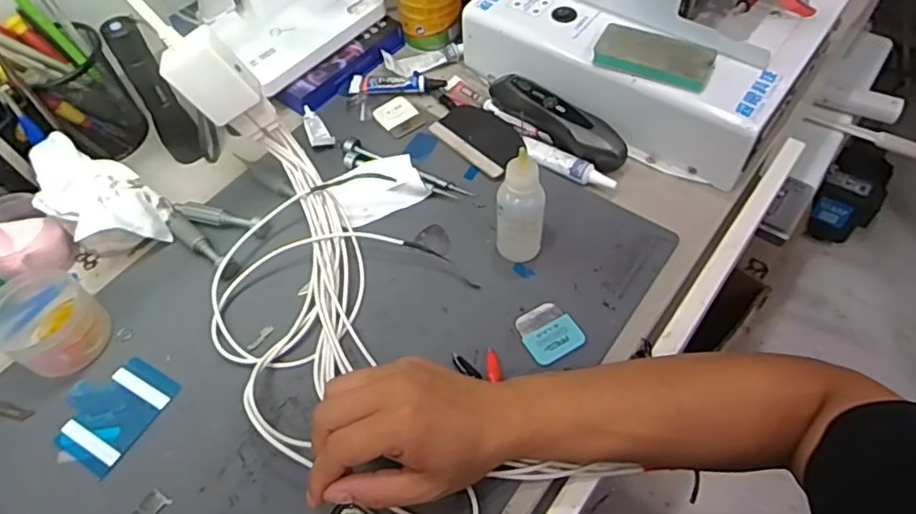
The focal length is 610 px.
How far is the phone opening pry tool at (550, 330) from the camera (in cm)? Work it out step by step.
Edges: (524, 346), (572, 318)
Physical span parallel to the image plane ≈ 4.1 cm
Span in the image = √((572 - 524)² + (346 - 318)²) = 56 px
Distance = focal length × physical span / span in the image = 610 × 4.1 / 56 = 44.7 cm
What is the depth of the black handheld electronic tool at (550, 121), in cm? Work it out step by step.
Edges: (490, 84), (626, 160)
Physical span parallel to the image plane ≈ 13.7 cm
Span in the image = √((626 - 490)² + (160 - 84)²) = 156 px
Distance = focal length × physical span / span in the image = 610 × 13.7 / 156 = 53.6 cm
